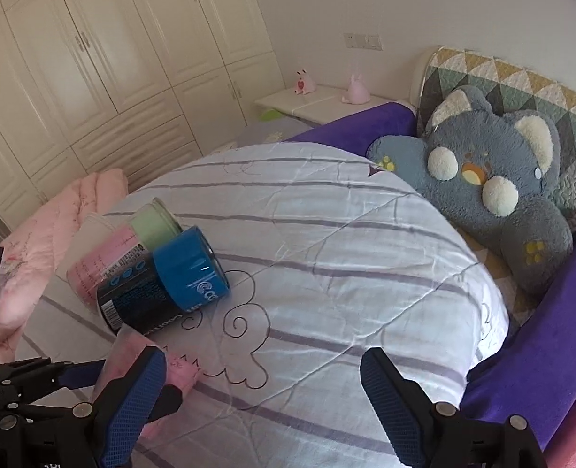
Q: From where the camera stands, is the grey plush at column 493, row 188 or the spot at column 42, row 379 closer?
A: The spot at column 42, row 379.
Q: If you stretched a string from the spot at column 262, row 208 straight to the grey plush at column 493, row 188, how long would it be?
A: 55.1 centimeters.
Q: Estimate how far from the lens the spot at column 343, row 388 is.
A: 16.8 centimeters.
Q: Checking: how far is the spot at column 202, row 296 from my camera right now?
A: 22.5 centimeters.
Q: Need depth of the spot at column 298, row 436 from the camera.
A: 14.9 centimeters.
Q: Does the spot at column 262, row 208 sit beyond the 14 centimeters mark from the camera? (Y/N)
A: Y.
